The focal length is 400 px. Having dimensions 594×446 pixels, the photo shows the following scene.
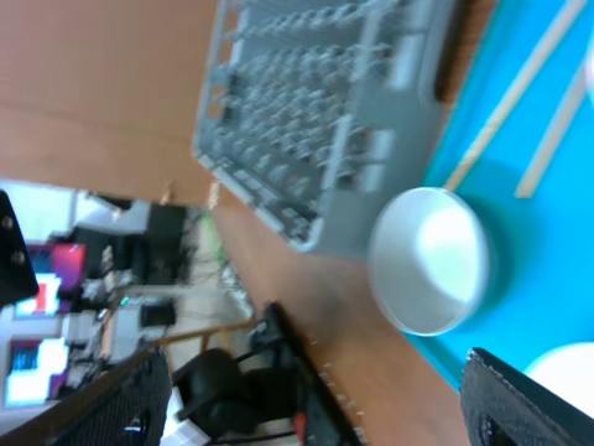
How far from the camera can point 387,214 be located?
363 millimetres

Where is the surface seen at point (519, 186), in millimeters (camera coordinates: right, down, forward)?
(172, -28, 303)

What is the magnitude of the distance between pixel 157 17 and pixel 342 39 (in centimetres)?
42.7

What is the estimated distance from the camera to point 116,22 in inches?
28.81

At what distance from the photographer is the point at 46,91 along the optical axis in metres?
0.735

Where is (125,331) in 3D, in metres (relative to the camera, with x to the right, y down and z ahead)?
(-1.419, 0.900, 3.386)

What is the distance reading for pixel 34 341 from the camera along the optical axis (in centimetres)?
263.3

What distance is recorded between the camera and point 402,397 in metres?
0.392

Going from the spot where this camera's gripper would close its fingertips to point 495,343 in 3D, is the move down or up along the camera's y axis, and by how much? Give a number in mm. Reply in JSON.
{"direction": "down", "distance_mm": 61}

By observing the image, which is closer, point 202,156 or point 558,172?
point 558,172

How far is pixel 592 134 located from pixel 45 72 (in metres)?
0.820

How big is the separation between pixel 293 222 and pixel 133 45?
0.540 meters

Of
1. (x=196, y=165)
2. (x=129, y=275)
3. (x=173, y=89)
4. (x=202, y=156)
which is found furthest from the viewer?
(x=129, y=275)

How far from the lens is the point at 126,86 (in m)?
0.782

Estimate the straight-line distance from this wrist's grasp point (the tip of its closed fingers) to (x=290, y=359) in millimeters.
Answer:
464

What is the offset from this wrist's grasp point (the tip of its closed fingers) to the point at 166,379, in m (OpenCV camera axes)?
(-0.035, 0.003, 0.003)

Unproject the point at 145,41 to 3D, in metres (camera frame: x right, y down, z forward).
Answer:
(-0.285, -0.342, 0.762)

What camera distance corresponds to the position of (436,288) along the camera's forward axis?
0.361m

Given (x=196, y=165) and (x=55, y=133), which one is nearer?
(x=55, y=133)

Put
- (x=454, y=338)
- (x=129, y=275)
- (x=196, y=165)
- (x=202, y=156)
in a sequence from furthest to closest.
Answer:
(x=129, y=275), (x=196, y=165), (x=202, y=156), (x=454, y=338)

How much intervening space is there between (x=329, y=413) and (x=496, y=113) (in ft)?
1.180

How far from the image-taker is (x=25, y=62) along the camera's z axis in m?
0.706

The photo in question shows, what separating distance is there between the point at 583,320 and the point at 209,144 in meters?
0.663

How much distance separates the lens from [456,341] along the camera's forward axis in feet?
1.121

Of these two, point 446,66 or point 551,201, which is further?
point 446,66

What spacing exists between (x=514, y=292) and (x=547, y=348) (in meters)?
0.044

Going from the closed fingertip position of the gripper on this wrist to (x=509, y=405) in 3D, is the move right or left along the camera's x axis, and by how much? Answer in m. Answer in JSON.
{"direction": "right", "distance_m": 0.035}
